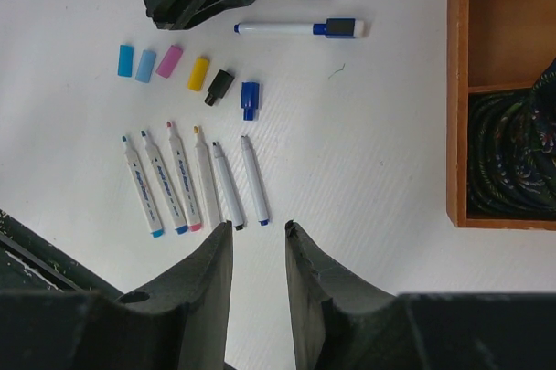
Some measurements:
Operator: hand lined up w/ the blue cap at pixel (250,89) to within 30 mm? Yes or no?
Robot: no
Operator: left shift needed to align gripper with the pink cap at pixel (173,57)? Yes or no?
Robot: yes
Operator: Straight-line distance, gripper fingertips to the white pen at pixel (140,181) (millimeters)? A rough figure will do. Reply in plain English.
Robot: roughly 253 mm
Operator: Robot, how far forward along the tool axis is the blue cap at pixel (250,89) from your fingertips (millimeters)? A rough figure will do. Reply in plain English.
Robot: 181 mm in the pointing direction.
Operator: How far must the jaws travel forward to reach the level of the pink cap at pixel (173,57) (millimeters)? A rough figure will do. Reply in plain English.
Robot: 227 mm along the approach axis.
